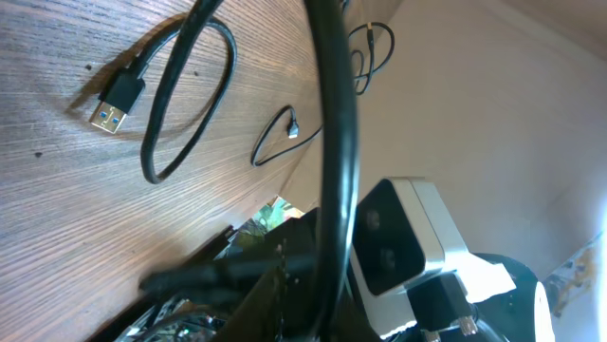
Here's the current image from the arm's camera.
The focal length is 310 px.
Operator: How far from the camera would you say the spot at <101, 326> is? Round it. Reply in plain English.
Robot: The depth is 34 centimeters.
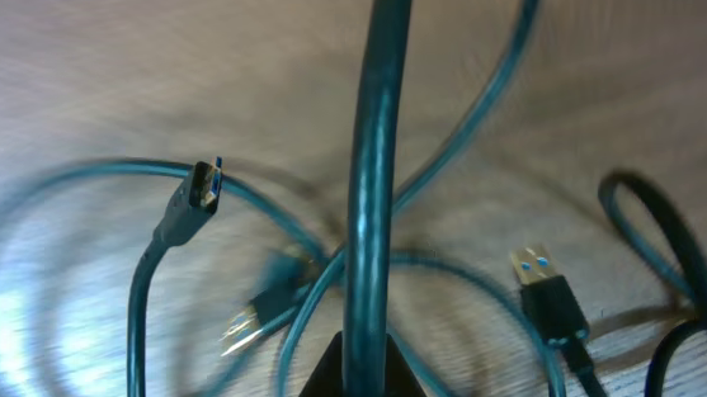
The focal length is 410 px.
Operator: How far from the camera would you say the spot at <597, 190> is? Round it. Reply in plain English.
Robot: The depth is 19 centimeters.
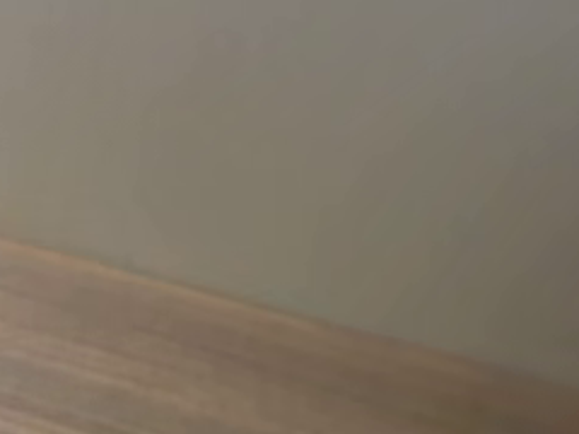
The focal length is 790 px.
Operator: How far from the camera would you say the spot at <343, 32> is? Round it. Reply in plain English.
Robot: The depth is 58 centimeters.
